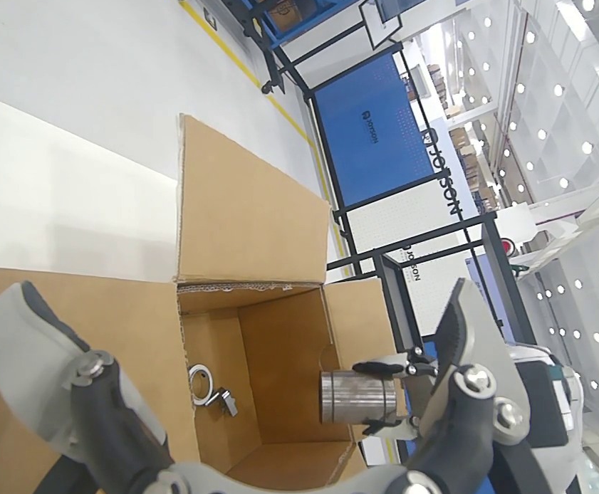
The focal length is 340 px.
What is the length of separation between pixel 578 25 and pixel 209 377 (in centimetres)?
490.6

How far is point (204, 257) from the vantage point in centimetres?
26.8

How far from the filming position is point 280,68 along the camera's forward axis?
320.0 centimetres

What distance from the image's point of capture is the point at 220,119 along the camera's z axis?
2023 mm

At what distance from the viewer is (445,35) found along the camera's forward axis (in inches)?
167.49

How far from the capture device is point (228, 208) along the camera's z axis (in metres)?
0.302

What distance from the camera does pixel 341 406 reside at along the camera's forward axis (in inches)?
12.04

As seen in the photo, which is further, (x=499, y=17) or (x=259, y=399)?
(x=499, y=17)

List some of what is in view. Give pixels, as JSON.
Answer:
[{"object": "small metal ring fitting", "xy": [206, 386]}]

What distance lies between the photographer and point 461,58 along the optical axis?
4.617 m

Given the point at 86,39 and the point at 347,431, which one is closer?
the point at 347,431

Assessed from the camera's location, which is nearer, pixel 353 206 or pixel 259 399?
pixel 259 399

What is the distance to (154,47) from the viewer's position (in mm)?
1640

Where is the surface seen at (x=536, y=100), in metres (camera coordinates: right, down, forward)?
(3.045, -1.891, 4.425)

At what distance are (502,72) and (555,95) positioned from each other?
0.693 metres

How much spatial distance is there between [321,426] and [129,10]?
74.12 inches

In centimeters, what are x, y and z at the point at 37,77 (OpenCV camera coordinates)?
(-81.5, -52.9, 102.9)

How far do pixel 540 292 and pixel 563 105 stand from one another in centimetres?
262.0
